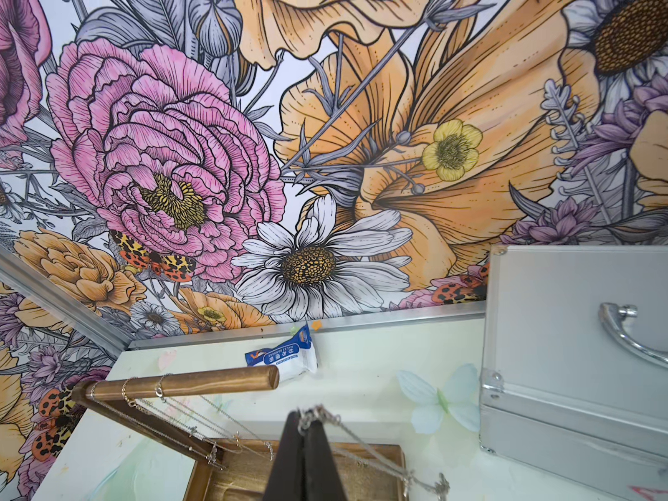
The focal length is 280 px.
Along the optical axis, what's the offset from the point at (585, 82) to the point at (79, 241)? A rough figure will do.
About 196 mm.

Estimate the distance between the camera and the silver metal case at (580, 347). A rough figure will do.
Estimated at 240 mm.

How far off is the point at (395, 193) from whoever took this picture? A rough figure will do.
Roughly 373 mm.

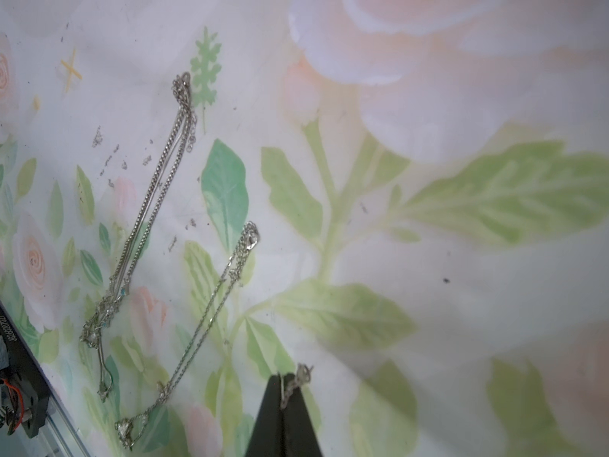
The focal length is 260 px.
Along the optical axis, what's the offset from the point at (291, 164) to the point at (102, 336)? A rough figure will do.
About 72 mm.

Estimate the distance between the camera and the point at (369, 76). A rough figure will do.
Estimated at 103 mm.

How far off is the point at (392, 312) from whoever took this picture? A rough figure will do.
Roughly 104 mm.

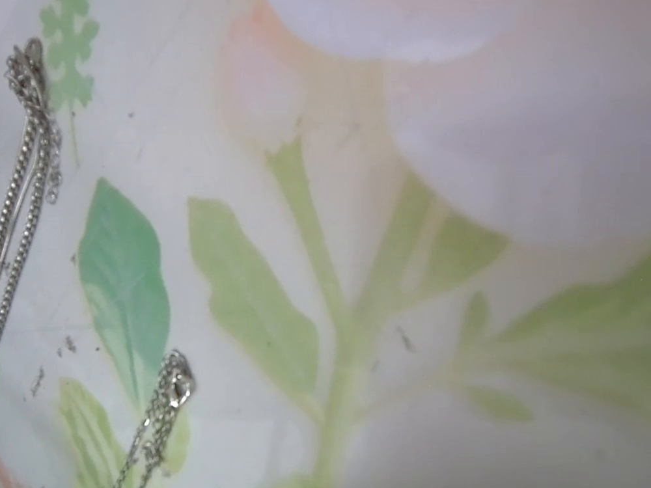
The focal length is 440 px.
Along the optical axis, what's the offset from the point at (246, 448) to the point at (71, 393)? A rough figure will do.
About 23 mm.

Estimate the distance between the camera and the point at (486, 297). A rough figure will do.
Estimated at 76 mm.

How far off is the point at (271, 127) from whoever took this picture? A rough figure will do.
Roughly 91 mm.

